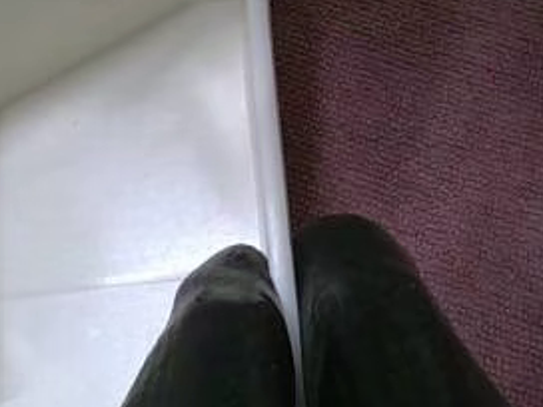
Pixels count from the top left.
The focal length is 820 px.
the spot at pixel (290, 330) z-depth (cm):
8.1
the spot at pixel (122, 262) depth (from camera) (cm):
13.2
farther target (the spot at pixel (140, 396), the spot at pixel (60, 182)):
spot at pixel (60, 182)
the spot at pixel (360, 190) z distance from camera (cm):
13.3
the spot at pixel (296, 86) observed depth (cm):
14.0
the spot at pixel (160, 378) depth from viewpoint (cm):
6.8
